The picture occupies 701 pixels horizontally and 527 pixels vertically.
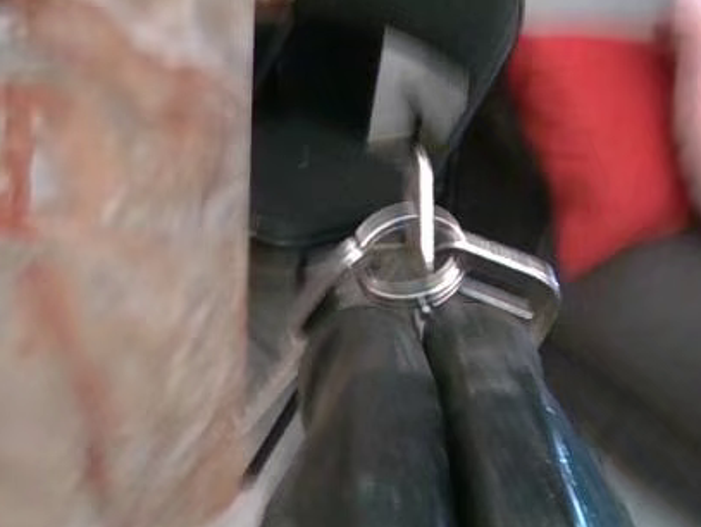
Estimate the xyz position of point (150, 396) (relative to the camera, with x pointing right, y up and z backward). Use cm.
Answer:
(-16.4, -10.9, -55.9)

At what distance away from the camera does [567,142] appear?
93.2 centimetres

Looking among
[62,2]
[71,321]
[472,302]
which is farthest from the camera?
[71,321]

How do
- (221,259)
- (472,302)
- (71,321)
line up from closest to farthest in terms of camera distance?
(472,302) < (71,321) < (221,259)

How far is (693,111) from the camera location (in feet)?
2.96

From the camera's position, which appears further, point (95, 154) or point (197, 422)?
point (197, 422)

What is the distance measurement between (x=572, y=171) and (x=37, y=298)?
705 millimetres

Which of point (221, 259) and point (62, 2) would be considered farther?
point (221, 259)

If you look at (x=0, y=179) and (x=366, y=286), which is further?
(x=0, y=179)

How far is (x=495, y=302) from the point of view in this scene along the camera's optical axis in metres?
0.09

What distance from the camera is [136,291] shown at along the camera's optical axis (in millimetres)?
510

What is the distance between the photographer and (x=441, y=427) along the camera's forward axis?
6.6 cm

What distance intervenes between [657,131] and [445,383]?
3.212ft

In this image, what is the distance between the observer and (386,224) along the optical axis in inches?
4.26

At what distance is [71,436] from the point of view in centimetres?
51.8

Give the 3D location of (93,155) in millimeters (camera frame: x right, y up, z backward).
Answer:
(-165, 68, -447)

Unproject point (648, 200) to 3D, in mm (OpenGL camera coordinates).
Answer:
(394, 83, -917)

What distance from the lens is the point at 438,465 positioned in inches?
2.41

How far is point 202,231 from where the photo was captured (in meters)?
0.53

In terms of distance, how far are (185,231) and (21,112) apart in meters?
0.15

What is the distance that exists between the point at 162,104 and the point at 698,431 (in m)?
0.84

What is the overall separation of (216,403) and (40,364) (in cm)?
17.8

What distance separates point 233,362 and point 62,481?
0.17 m
